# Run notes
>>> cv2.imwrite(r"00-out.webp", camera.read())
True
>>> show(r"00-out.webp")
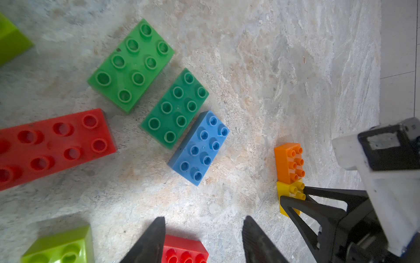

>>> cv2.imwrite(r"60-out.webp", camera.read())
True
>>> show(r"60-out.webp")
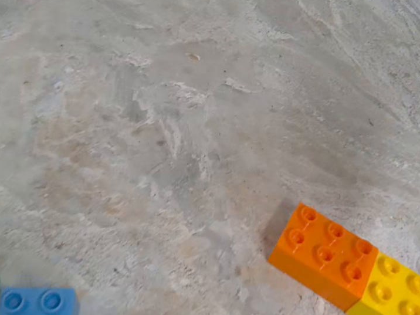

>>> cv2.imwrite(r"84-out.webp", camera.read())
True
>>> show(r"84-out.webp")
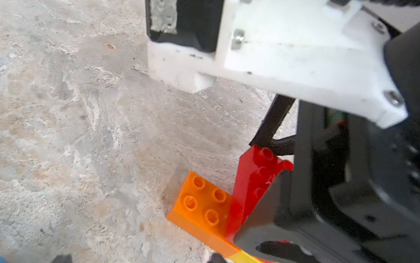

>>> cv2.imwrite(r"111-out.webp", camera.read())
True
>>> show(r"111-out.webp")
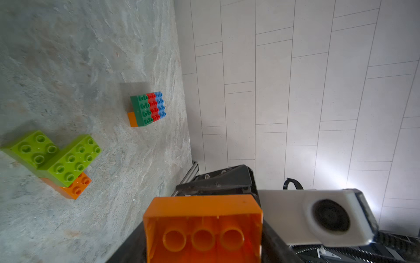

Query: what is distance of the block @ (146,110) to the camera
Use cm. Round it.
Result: 34 cm
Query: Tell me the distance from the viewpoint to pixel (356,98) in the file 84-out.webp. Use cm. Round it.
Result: 9 cm
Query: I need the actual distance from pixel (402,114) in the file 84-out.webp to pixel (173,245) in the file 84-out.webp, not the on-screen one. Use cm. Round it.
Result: 14 cm
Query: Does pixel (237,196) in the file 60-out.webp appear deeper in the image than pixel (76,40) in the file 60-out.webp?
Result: no
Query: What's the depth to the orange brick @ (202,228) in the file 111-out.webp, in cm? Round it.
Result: 7 cm
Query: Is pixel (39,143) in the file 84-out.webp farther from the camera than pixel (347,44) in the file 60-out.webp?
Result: no
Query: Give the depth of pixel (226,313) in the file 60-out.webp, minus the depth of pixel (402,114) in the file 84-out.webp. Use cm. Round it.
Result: 9 cm
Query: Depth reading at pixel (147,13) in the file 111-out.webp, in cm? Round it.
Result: 40 cm
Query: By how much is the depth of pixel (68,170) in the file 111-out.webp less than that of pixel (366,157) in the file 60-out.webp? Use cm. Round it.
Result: 7 cm
